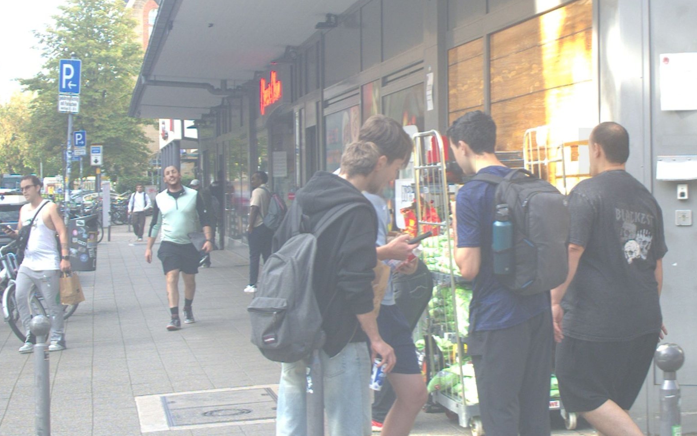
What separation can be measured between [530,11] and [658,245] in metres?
3.66

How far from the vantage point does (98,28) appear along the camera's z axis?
78.3 meters

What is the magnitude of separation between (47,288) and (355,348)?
9.10 metres

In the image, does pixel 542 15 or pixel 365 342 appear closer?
pixel 365 342

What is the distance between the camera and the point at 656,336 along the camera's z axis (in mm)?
6654

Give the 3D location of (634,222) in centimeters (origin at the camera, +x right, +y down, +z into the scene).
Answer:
(125, 2, 669)

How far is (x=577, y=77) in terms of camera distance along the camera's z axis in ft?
30.3

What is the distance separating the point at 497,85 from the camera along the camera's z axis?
10857 millimetres

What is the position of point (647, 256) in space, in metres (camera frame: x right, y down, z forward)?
(1.30, 0.17, 6.65)

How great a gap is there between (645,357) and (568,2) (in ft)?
10.5

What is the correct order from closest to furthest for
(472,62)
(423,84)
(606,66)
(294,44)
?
(606,66)
(472,62)
(423,84)
(294,44)

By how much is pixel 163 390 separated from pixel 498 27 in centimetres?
366

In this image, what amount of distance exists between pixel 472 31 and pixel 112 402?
3.90 m

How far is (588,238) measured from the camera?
6509mm

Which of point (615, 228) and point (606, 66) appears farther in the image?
point (606, 66)

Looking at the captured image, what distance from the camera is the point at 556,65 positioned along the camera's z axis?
377 inches

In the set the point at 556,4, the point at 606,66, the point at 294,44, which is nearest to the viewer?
the point at 606,66

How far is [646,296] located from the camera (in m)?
6.65

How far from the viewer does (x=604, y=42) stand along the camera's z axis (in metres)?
8.68

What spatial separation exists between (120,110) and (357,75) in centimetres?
6158

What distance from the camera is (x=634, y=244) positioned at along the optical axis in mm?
6635

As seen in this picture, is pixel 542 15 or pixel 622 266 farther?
pixel 542 15

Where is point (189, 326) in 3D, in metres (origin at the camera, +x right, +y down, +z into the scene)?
(-1.70, 1.15, 16.37)
